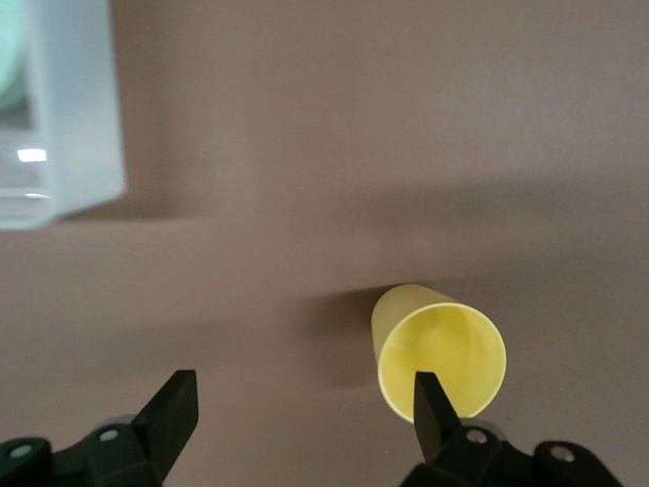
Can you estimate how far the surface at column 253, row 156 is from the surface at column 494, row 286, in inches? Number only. 8.3
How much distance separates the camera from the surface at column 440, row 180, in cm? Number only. 29.9
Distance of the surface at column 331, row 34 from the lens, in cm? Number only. 27.9
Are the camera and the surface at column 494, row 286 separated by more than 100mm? Yes
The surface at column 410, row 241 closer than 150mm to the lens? No
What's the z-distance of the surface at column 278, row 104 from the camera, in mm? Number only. 285
